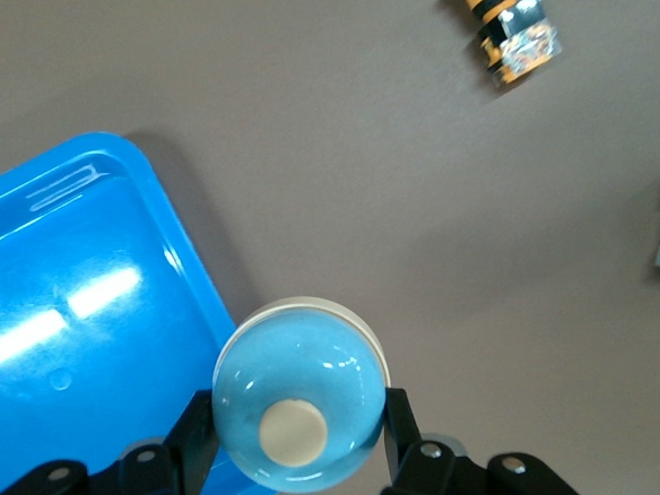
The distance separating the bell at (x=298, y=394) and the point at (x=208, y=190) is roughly 20.9 cm.
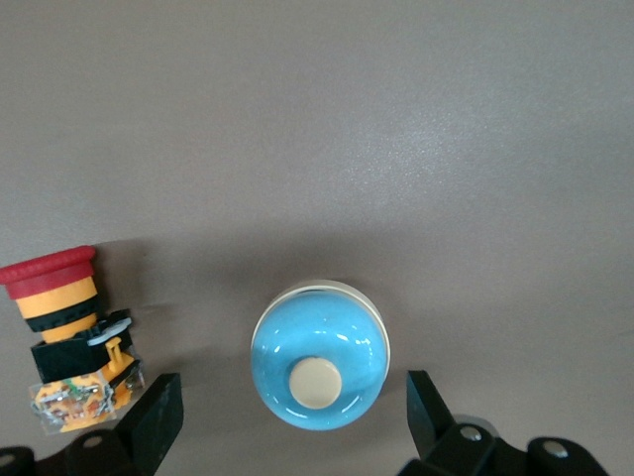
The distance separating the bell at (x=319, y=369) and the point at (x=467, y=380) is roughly 8.3 cm.
